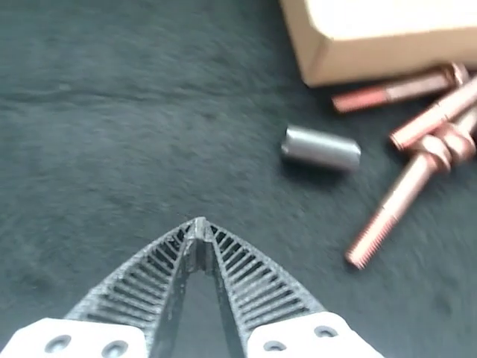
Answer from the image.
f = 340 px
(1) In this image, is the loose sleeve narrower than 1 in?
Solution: Yep.
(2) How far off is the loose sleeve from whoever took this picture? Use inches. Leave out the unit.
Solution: 6
